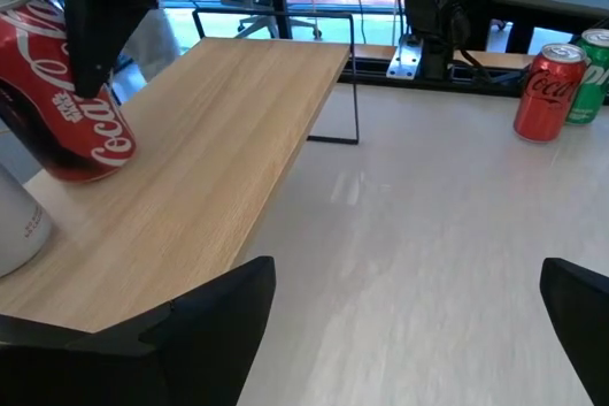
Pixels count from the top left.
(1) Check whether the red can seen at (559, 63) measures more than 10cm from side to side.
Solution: No.
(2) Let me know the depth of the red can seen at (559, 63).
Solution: ~44.8cm.
